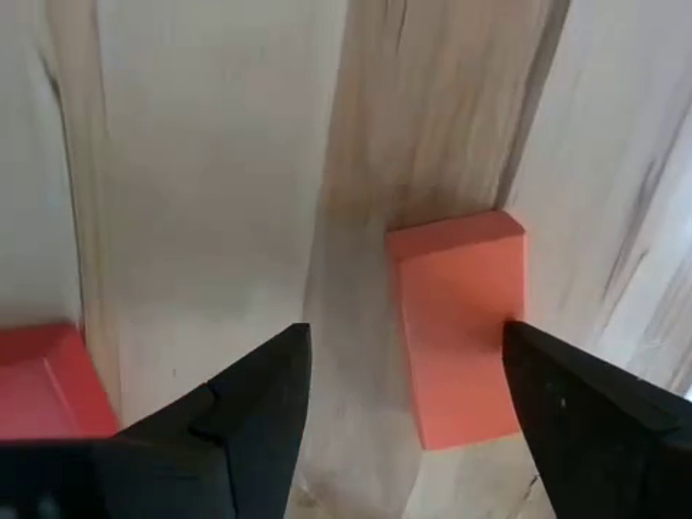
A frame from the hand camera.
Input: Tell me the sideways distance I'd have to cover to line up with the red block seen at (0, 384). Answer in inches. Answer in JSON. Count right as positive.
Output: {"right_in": -3.7}
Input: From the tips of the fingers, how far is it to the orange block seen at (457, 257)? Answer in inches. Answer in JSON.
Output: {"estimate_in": 0.9}
